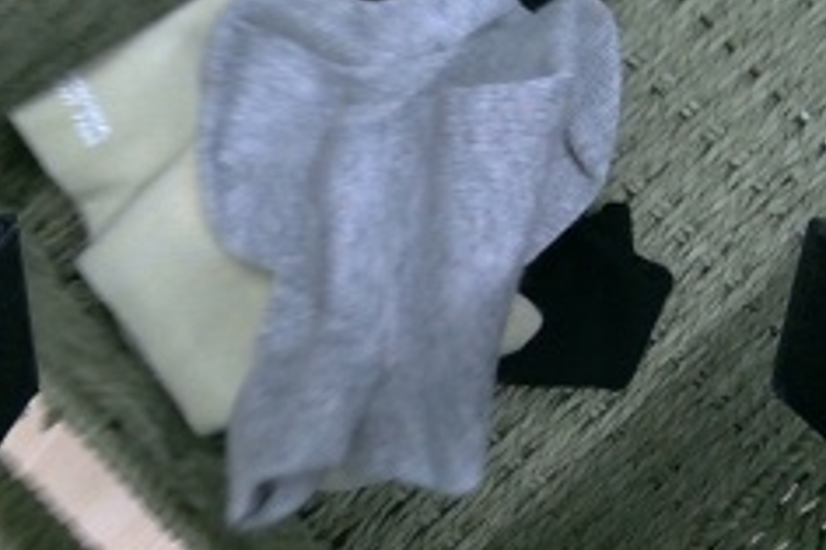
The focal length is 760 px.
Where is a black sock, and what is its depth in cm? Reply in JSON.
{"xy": [596, 289], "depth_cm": 18.9}
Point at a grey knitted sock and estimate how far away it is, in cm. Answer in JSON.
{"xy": [351, 376], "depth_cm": 16.5}
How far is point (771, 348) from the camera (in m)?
0.218
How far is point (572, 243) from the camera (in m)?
0.190
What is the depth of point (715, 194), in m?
0.218
